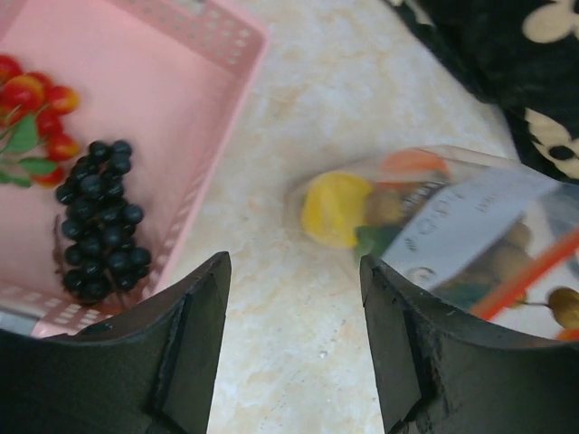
- Robot, is the orange fruit at [412, 163] under 6 in from your finger tips?
[1] No [2] Yes
- [1]
- Is the yellow fruit at [336, 208] rightward of where the gripper currently is?
[1] No [2] Yes
- [2]
- How far past the fingertips, in the pointing direction, is the yellow fruit at [336, 208]?
[1] 5.5 in [2] 8.6 in [3] 3.6 in
- [1]
